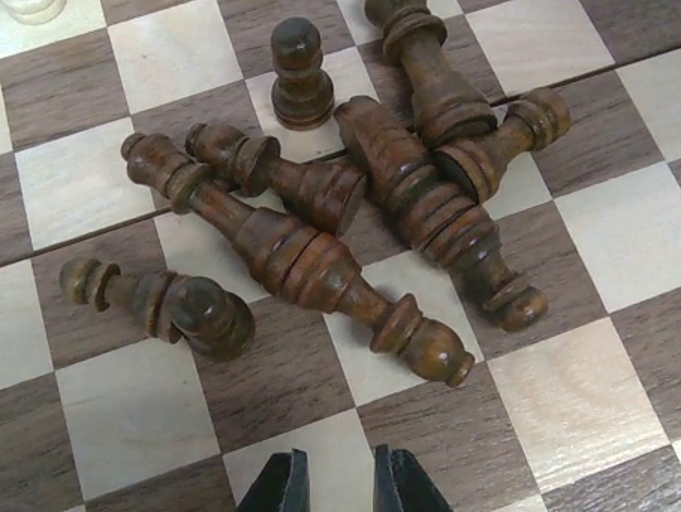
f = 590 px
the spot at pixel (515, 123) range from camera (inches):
5.3
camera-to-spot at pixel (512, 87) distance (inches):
5.9
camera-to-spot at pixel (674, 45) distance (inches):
6.1
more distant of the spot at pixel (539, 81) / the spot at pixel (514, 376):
spot at pixel (539, 81)
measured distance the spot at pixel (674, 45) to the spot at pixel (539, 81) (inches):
1.5
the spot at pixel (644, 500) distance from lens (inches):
4.7
